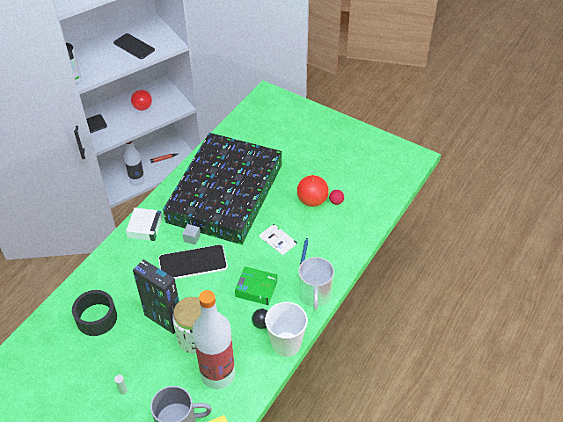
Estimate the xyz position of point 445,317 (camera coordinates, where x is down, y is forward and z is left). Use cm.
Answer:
(36.1, 256.5, -55.5)

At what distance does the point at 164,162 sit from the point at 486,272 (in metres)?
1.305

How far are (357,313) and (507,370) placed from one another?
514mm

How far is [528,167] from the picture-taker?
301.1 cm

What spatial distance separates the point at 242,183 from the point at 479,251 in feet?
3.835

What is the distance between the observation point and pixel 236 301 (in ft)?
5.820

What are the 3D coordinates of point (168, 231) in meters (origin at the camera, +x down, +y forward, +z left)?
(0.052, 1.908, 0.284)

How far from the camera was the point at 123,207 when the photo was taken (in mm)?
2886

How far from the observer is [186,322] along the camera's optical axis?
1604 mm

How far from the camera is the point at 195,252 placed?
185.5cm

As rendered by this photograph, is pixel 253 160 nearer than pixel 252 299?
No

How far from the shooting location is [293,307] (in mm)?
1651

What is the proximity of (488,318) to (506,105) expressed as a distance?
3.601ft

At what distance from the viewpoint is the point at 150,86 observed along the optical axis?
2.878 m

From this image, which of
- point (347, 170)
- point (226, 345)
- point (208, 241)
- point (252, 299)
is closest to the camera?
point (226, 345)

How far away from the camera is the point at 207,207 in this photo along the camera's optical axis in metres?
1.884
